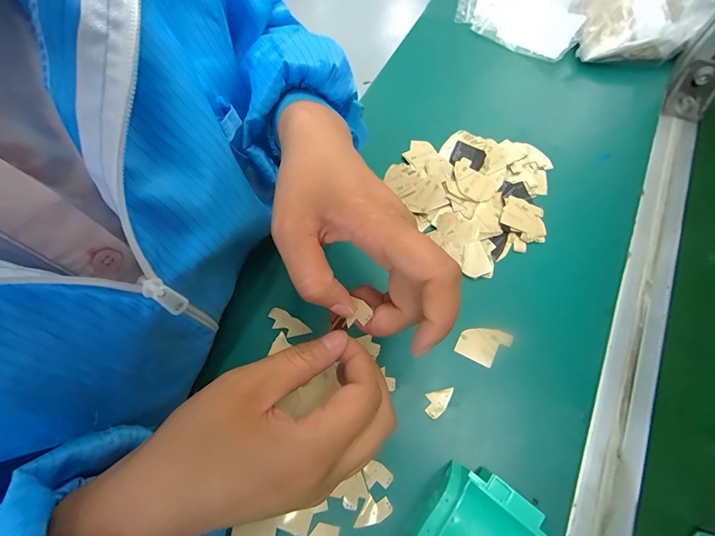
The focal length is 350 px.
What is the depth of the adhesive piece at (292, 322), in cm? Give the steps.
Edges: (271, 309), (308, 334)
Actual size ≈ 3.7 cm
Apparent size = √((308 − 271)² + (334 − 309)²) = 45 px
Depth = focal length × actual size ÷ apparent size = 350 × 3.7 ÷ 45 = 28.8 cm
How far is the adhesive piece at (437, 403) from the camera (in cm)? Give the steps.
Edges: (437, 390), (437, 419)
Actual size ≈ 2.1 cm
Apparent size = 419 − 390 = 29 px
Depth = focal length × actual size ÷ apparent size = 350 × 2.1 ÷ 29 = 25.3 cm
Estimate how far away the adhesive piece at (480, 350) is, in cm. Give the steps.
Edges: (454, 350), (513, 337)
Actual size ≈ 4.8 cm
Apparent size = √((513 − 454)² + (350 − 337)²) = 60 px
Depth = focal length × actual size ÷ apparent size = 350 × 4.8 ÷ 60 = 28.0 cm
